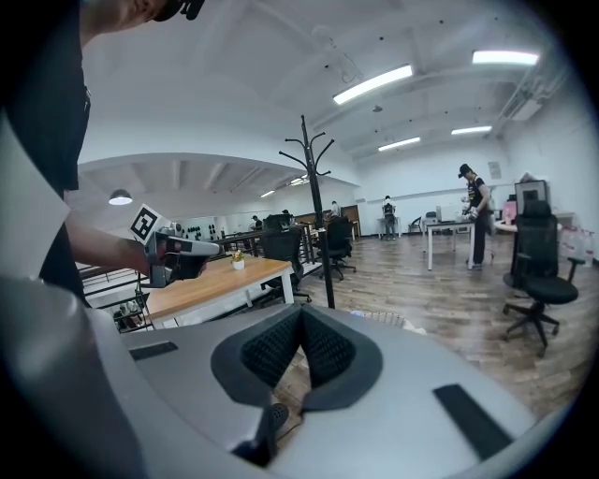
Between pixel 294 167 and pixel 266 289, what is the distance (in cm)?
229.0

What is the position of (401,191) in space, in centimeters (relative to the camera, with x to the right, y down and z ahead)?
(353.0, -160.6, 425.2)

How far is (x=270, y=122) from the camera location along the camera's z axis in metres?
2.217

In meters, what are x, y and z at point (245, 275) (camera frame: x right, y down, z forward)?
(-0.382, 0.269, 0.924)

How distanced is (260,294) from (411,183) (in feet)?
18.048

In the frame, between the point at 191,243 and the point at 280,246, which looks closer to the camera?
the point at 191,243

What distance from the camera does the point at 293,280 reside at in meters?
1.613

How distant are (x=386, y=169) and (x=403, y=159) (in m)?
0.731

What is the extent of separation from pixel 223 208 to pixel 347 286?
260.99 inches

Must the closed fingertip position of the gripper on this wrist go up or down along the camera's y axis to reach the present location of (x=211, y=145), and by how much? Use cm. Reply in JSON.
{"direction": "up", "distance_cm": 128.2}

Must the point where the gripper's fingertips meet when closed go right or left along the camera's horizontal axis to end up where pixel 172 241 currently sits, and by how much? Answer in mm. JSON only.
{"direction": "left", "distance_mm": 232}

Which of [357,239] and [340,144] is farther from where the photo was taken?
[357,239]

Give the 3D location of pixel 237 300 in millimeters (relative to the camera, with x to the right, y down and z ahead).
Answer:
(-923, 931, 1851)

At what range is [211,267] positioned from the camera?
1252mm

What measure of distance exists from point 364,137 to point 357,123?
0.758 m

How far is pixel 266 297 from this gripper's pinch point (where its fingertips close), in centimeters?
205.1

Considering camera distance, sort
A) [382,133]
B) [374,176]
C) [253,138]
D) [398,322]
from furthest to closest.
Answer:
[374,176]
[382,133]
[253,138]
[398,322]

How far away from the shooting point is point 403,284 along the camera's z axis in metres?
1.648

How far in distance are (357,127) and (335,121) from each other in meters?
0.871

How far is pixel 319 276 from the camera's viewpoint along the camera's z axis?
2546 millimetres

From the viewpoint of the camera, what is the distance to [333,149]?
383.2 cm

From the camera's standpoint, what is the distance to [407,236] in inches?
172.41

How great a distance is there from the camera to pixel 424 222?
217.1 cm

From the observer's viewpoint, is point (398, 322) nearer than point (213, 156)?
Yes

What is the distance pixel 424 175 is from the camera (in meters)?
3.576

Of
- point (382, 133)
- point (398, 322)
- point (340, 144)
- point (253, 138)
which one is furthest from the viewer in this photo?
point (340, 144)

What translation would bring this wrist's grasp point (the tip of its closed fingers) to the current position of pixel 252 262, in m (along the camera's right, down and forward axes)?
(-0.445, 0.185, 1.156)
